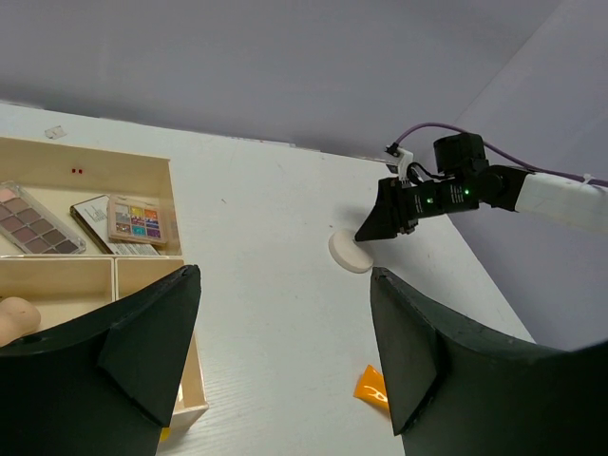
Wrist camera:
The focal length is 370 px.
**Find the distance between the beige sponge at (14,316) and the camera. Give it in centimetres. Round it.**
The beige sponge at (14,316) sits about 35 cm away.

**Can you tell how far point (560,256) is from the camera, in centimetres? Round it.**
Depth: 76 cm.

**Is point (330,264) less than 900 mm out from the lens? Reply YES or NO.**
YES

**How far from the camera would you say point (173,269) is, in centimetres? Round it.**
43 cm, roughly.

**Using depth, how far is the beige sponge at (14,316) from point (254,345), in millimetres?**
My estimate is 256 mm.

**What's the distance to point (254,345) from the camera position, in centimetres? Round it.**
Point (254,345) sits about 48 cm away.

